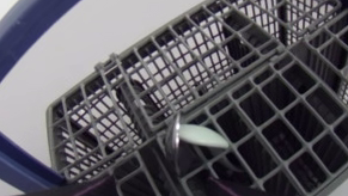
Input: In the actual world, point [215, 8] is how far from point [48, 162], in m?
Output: approx. 0.273 metres
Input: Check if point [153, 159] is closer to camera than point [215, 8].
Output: yep
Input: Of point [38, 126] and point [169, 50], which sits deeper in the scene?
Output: point [38, 126]
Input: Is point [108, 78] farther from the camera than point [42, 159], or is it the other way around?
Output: point [42, 159]
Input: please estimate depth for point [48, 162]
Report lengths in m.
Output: approx. 0.314 metres
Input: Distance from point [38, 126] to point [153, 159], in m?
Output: approx. 0.287 metres
